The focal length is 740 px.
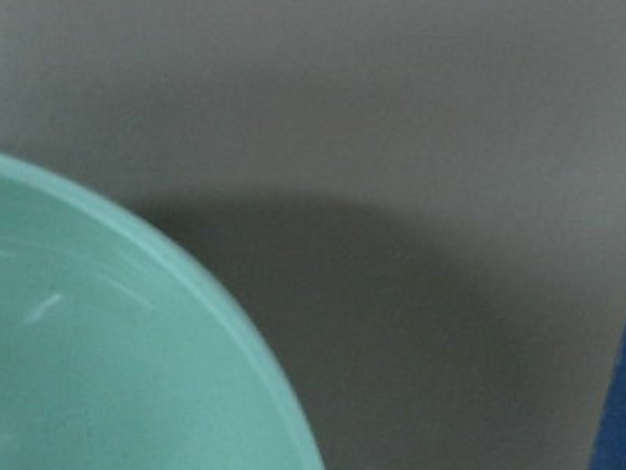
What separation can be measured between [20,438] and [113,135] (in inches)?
3.17

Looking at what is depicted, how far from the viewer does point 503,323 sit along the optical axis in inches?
7.28

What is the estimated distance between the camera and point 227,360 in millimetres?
183

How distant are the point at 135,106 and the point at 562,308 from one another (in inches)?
4.60

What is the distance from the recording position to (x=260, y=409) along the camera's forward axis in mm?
184

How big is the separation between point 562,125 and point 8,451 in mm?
160

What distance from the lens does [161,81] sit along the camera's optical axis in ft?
0.606

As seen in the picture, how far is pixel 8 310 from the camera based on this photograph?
0.183 metres

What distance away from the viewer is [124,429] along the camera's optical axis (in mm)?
185

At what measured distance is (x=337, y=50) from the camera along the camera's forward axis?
0.182 m

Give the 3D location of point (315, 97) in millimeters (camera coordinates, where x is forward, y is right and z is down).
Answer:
(183, 1, -34)

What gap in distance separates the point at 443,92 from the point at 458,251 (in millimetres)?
39

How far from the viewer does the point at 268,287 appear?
0.187m

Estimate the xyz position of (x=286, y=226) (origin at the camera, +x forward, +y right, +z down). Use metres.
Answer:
(0.186, -0.007, -0.002)

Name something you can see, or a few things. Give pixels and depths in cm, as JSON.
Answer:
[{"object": "table", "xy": [268, 56], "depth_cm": 18.3}]
